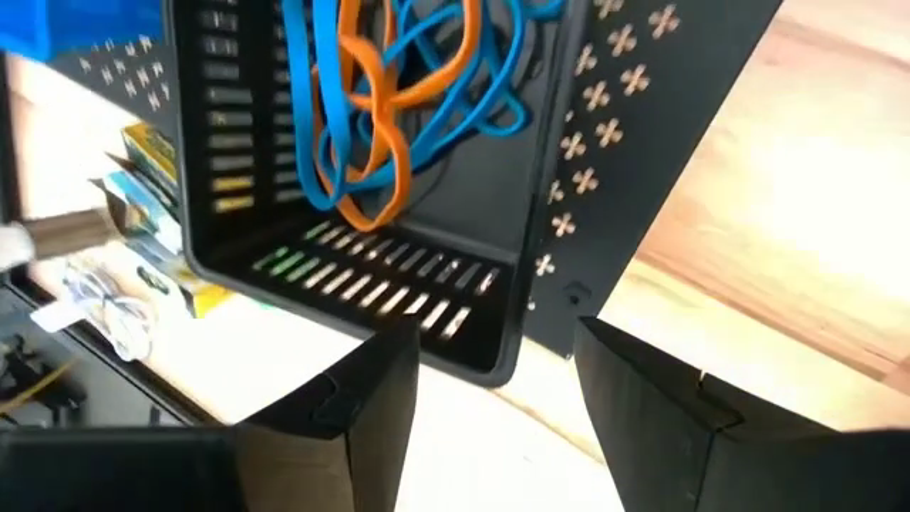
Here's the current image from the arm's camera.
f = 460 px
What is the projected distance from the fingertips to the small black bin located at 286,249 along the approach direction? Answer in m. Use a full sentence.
To be level with the small black bin located at 286,249, the gripper must still advance 0.061 meters.
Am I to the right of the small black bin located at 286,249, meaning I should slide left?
yes
